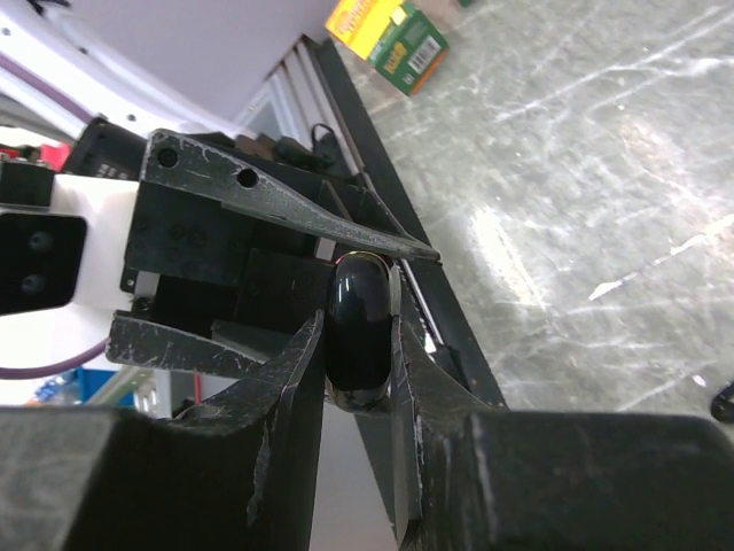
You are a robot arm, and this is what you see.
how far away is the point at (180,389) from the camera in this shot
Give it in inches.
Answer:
27.2 in.
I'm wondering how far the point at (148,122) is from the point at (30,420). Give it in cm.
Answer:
35.8 cm.
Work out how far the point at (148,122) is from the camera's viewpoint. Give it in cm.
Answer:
33.6 cm.
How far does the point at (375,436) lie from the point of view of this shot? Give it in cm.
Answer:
45.4 cm.
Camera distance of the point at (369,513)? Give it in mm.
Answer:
442 mm.
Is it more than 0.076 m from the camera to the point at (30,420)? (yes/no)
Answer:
No.
